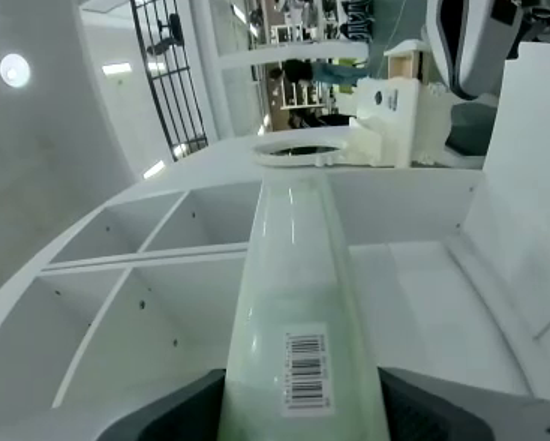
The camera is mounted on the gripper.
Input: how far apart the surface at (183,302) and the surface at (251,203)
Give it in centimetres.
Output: Close to 30.4 centimetres.
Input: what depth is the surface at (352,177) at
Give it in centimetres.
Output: Somewhere near 56.2 centimetres.
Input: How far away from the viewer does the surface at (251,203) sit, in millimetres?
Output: Its depth is about 595 millimetres.
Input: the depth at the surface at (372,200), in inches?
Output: Approximately 23.3 inches.
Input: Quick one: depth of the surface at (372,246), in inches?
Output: I'd say 26.1 inches.
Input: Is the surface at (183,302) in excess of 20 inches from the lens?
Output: no
